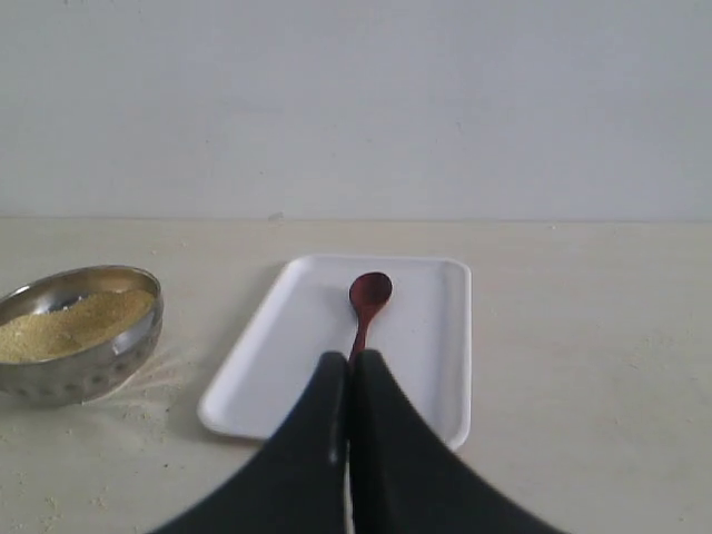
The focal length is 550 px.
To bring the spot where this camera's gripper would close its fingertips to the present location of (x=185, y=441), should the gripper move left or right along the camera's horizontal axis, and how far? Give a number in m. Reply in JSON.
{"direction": "left", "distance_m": 0.118}

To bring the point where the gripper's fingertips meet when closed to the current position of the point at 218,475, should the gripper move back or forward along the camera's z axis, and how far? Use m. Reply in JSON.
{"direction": "forward", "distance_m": 0.242}

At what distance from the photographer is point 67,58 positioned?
0.655m

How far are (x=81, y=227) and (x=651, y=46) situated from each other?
717 millimetres

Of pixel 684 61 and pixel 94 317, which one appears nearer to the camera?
pixel 94 317

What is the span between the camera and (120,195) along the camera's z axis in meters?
0.744

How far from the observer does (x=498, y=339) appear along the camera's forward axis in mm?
471

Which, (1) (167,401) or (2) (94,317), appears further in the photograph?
(2) (94,317)

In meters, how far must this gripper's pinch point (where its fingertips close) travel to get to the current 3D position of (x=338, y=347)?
0.359

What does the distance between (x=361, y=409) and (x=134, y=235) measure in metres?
0.686

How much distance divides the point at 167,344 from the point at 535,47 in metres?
0.471

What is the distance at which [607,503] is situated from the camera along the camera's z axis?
32.6 centimetres

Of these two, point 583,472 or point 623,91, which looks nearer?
point 583,472

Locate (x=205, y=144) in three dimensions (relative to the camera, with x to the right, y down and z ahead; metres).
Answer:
(-0.185, -0.124, 0.689)

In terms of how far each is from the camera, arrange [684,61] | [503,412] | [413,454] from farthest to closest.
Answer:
[684,61], [503,412], [413,454]

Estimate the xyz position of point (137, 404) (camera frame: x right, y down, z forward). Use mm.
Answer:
(-167, 125, 427)

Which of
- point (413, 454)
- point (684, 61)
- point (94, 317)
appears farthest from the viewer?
point (684, 61)

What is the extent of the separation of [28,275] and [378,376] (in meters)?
0.646

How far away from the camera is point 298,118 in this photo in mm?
656

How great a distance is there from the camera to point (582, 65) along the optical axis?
0.579 m

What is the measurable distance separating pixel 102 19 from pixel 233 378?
0.447 metres

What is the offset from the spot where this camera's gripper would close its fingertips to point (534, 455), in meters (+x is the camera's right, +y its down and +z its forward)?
(0.119, 0.107, 0.240)

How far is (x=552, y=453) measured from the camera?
36.2cm

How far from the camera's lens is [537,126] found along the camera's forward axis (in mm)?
618

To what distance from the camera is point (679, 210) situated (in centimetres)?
64.7

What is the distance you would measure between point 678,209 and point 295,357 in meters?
0.484

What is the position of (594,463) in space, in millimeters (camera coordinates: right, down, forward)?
(154, 140, 352)
